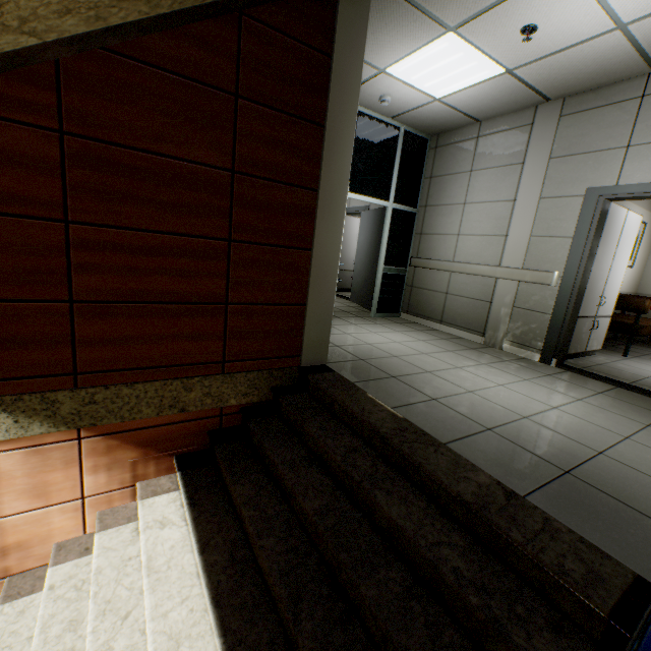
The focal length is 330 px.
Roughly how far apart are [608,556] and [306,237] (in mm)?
2676

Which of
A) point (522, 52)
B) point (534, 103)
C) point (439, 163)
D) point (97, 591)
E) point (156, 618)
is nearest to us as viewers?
point (156, 618)

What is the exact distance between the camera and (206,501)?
2.30 m

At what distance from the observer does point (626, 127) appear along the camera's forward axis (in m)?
3.57

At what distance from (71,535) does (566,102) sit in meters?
6.76

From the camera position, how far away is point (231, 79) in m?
2.27

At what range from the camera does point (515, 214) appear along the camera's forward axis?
456 cm

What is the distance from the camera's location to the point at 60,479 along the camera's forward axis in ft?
7.68

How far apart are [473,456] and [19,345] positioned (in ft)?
9.51

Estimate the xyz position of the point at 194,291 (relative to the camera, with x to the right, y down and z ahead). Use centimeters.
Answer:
(-100, -26, 250)

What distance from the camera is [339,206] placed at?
115 inches

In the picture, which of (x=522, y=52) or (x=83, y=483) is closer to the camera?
(x=83, y=483)

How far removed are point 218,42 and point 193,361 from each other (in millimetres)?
2260

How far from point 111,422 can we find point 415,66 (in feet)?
15.5

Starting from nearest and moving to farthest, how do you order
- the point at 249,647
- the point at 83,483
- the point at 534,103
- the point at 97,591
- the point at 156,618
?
the point at 249,647
the point at 156,618
the point at 97,591
the point at 83,483
the point at 534,103

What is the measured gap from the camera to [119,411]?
2.40 meters

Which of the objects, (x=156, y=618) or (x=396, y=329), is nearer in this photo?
(x=156, y=618)

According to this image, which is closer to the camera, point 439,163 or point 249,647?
point 249,647

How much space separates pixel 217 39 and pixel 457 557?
3.33 m

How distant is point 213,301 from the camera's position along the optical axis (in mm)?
2588

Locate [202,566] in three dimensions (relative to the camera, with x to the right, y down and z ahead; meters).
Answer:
(-0.70, 1.37, 1.85)

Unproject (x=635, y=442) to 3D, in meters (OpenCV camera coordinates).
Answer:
(2.29, 0.87, 2.40)

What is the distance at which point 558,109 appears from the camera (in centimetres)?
409
